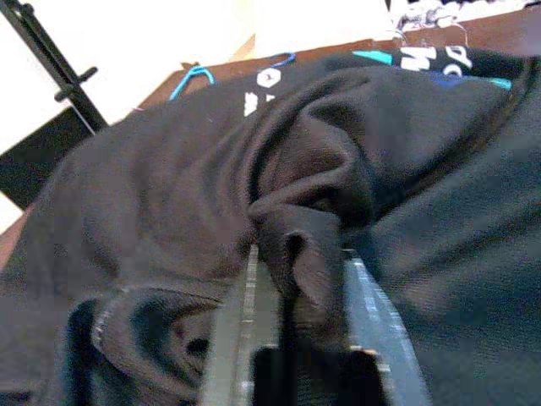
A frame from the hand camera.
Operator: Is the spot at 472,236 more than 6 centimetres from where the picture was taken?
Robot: Yep
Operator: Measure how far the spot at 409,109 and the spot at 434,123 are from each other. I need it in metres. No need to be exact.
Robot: Approximately 0.01 metres
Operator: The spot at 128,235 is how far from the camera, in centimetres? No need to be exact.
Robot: Approximately 13 centimetres
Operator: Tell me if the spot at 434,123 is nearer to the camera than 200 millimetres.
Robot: Yep
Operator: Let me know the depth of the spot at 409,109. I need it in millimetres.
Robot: Approximately 110 millimetres
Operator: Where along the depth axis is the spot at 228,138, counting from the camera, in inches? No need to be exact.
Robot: Approximately 5 inches
